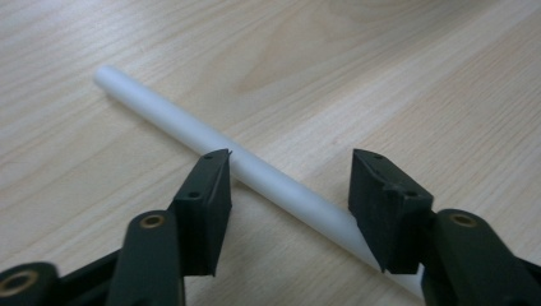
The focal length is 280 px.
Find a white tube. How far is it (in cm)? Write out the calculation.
Location: (322, 214)
Edge pixels: (233, 175), (249, 151)
Apparent size = √((249 − 233)² + (175 − 151)²) = 29 px
Actual size ≈ 1.1 cm
Distance from the camera = focal length × actual size ÷ apparent size = 280 × 1.1 ÷ 29 = 10.6 cm
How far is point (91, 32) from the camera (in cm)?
14.7
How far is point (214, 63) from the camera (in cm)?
14.0
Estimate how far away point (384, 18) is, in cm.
15.7
